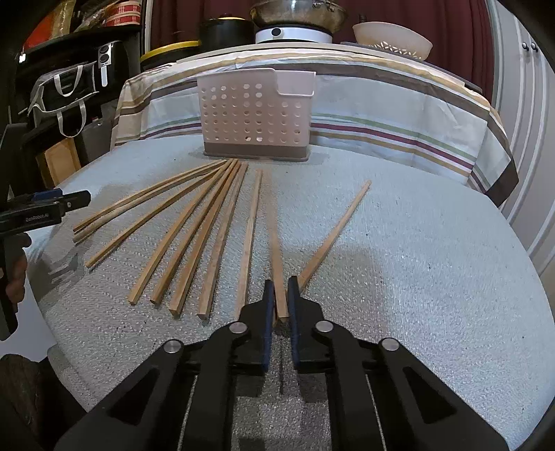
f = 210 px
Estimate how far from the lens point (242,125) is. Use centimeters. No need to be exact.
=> 30 centimeters
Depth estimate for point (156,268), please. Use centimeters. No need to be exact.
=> 15 centimeters
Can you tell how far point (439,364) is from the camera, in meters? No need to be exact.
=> 0.09 meters
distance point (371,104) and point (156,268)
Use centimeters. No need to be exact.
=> 49 centimeters
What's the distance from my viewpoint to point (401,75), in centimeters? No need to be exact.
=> 30 centimeters
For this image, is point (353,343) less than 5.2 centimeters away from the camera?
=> no
